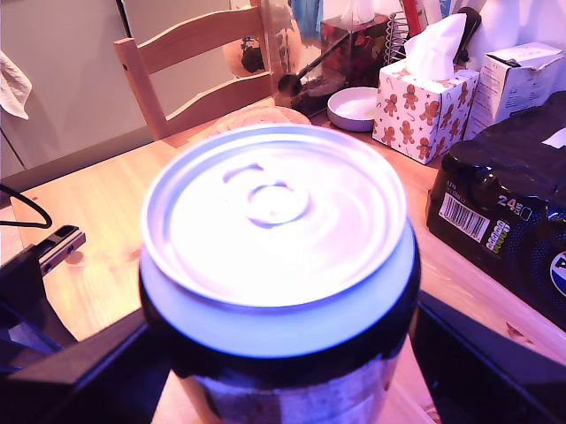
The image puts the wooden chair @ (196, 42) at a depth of 78 cm.
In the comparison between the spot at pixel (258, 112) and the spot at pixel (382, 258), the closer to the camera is the spot at pixel (382, 258).
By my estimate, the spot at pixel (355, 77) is 81 cm from the camera.
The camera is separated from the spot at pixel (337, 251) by 8 cm.
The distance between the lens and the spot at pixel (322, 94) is 77 cm.
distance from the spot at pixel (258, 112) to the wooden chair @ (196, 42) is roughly 21 cm
